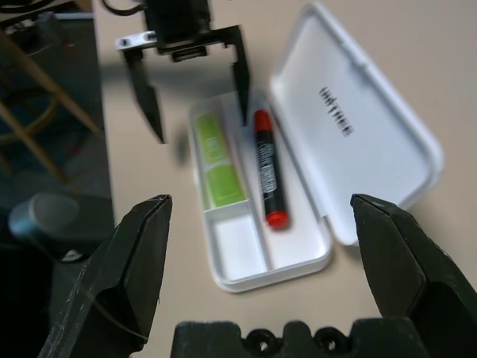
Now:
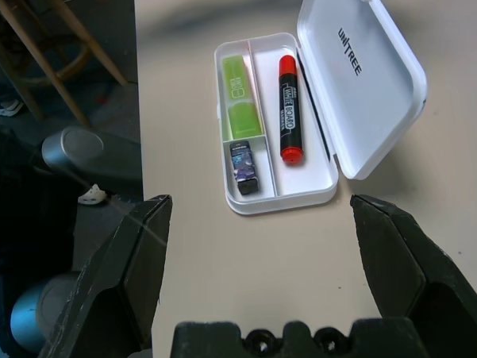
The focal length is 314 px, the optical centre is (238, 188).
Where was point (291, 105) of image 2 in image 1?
[269, 165]
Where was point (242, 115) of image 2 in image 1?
[222, 179]
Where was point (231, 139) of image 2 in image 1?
[213, 207]
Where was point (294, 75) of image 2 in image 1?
[270, 131]
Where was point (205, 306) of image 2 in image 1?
out of view
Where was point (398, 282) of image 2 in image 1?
on the gripper
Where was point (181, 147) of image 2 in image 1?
hidden
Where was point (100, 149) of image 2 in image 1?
[74, 214]
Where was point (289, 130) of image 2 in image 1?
[270, 193]
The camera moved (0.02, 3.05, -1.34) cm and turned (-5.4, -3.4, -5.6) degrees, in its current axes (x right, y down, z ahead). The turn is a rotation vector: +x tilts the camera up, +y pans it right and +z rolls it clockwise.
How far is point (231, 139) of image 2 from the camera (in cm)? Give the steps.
Match in image 1: (213, 207)
Lens distortion: small
With the camera's turn undone = (213, 207) rotated by (5.4, 3.4, 5.6) degrees = (231, 176)
Parallax in y = 176 - 139 = 37 px
Pixels from centre = 176 - 188 = -12 px
Depth = (focal length * move down - pixels from centre * move ahead) / parallax = (314 * 3.05 - (-12) * (-1.34)) / 37 = (957.7 - 16.08) / 37 = 941.62 / 37 = 25.4 cm
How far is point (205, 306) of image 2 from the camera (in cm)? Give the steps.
Match in image 1: out of view, so can't triangulate
Depth by eye: about 19.9 cm
